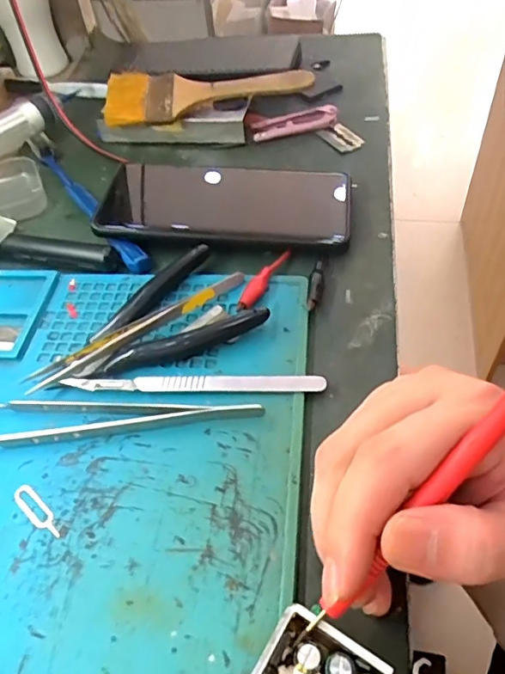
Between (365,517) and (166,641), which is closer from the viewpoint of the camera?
(365,517)

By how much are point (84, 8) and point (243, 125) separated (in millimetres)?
249

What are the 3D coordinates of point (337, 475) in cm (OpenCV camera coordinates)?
(2.9, 4.8, 18.0)

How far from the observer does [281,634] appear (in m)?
0.176

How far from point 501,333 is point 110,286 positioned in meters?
0.997

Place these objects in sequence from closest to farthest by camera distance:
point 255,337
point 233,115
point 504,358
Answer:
point 255,337 → point 233,115 → point 504,358

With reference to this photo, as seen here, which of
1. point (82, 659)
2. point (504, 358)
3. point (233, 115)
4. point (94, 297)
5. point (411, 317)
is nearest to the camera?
point (82, 659)

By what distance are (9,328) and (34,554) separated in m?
0.138

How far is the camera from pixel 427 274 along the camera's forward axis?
139.2cm

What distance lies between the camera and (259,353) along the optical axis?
11.17 inches

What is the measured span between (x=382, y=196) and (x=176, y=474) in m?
0.235

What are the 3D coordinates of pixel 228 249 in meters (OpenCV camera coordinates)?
(-0.015, -0.057, 0.341)

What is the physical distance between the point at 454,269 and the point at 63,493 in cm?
131.7

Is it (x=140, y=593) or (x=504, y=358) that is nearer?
(x=140, y=593)

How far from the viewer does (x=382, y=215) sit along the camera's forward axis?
0.347 meters

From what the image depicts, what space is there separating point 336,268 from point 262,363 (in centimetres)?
8.4

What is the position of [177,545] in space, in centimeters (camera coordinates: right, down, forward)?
(-3.2, 8.9, 22.4)

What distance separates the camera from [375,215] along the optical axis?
1.141ft

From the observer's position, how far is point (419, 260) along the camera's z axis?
140.7 centimetres

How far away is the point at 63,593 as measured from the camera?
0.216m

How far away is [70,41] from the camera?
54.3 cm

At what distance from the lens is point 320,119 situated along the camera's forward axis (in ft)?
1.368

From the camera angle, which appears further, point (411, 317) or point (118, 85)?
point (411, 317)
